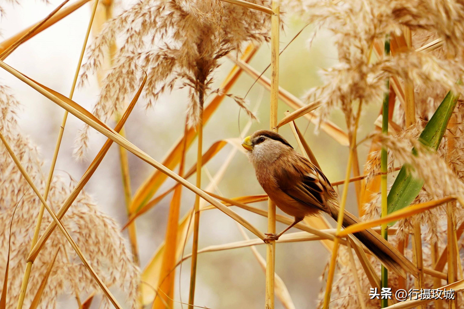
In terms of distance to the camera, between the thin reed stem at <195, 210> and the reed stalk at <385, 169> the larger belongs to the thin reed stem.
The distance between the lens and point <462, 71> is 0.28 m.
Point <184, 73> has a depth from the camera of 0.43 m.
Measured from the camera, the small brown bird is 0.43 m away.
The small brown bird at <308, 194> lies at a distance from the thin reed stem at <195, 210> of about 0.11 m.
From the camera's viewpoint, the farther of point <347, 51> and point <9, 100> is point <9, 100>.
